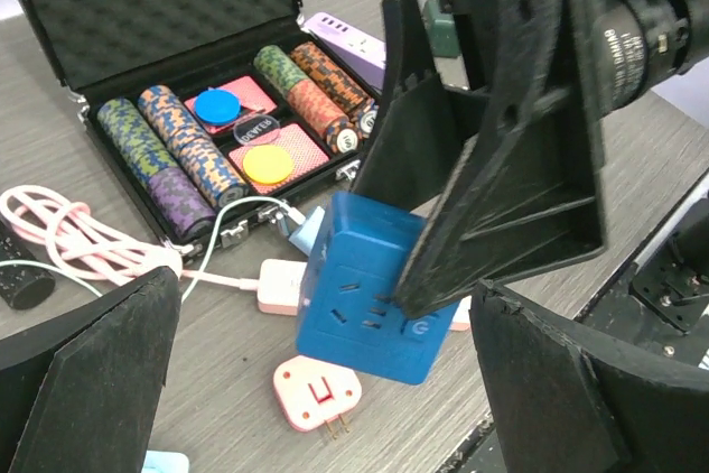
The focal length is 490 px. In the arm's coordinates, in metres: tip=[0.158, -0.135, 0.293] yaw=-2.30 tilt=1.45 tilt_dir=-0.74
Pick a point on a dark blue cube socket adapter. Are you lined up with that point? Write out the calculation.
Dark blue cube socket adapter: pixel (356, 334)
Spot straight below the gripper: (306, 349)
Gap right in the picture ≈ 0.020 m
Gap up in the picture ≈ 0.006 m
Picture right, in the arm's axes = (cos(yaw), sin(yaw)) = (cos(-2.30), sin(-2.30)) = (-0.666, -0.746)
Picture up, in the arm's axes = (-sin(yaw), cos(yaw)) = (0.746, -0.666)
Move = gap right × picture right + gap up × picture up = 0.020 × (-0.666, -0.746) + 0.006 × (0.746, -0.666) = (-0.009, -0.019) m
Goal = tip + move = (0.158, -0.135) + (-0.009, -0.019) = (0.149, -0.154) m
Distance to move = √((-0.009)² + (-0.019)²) = 0.021 m
Lined up (within 0.02 m)? 0.021 ≥ 0.02, so no
